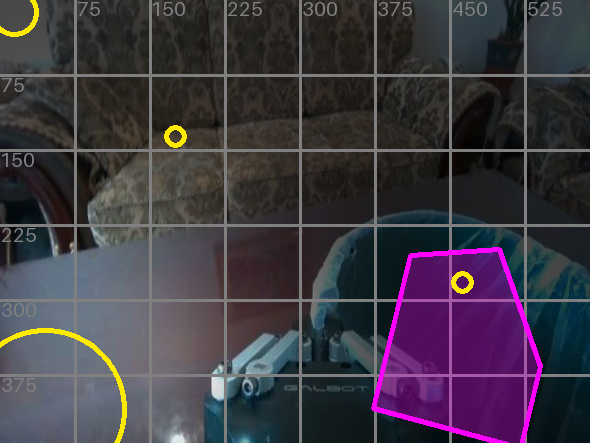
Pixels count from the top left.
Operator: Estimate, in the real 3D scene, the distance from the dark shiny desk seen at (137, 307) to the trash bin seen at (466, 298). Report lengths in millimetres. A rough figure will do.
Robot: The 3D distance between the dark shiny desk seen at (137, 307) and the trash bin seen at (466, 298) comes to 662 millimetres.
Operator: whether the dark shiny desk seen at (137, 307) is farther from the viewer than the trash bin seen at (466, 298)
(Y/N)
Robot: Y.
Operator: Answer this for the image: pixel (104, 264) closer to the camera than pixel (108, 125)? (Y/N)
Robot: Y.
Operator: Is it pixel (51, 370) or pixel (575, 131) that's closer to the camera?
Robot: Between pixel (51, 370) and pixel (575, 131), the one closer to the camera is pixel (51, 370).
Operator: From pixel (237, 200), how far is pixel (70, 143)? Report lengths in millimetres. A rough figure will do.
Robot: The estimated distance from pixel (70, 143) to pixel (237, 200) is 642 millimetres.
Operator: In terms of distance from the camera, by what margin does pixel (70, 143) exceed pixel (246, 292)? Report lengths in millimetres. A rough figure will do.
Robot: The depth gap between pixel (246, 292) and the farther pixel (70, 143) is 451 millimetres.
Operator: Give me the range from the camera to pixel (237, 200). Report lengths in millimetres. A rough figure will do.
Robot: The z-distance from the camera to pixel (237, 200) is 1300 millimetres.
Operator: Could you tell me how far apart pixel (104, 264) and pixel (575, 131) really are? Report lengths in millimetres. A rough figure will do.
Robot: Pixel (575, 131) lies at a distance from pixel (104, 264) of about 1858 millimetres.
